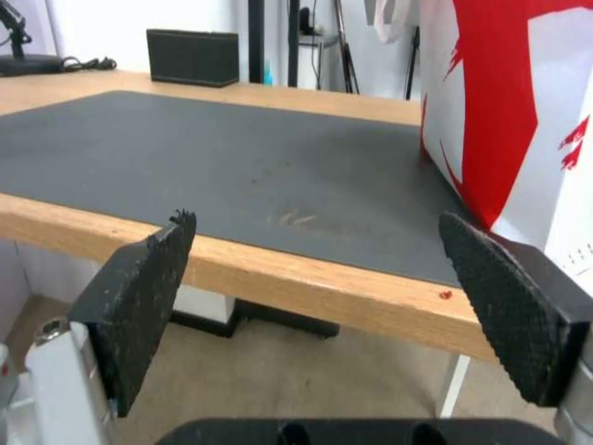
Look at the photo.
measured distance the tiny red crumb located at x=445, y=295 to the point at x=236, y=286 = 15.4cm
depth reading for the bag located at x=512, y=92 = 22.4cm
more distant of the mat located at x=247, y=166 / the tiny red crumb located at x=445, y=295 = the mat
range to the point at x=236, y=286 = 23.3cm
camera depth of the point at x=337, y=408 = 101.5cm
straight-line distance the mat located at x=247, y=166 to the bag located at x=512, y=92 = 26.2cm
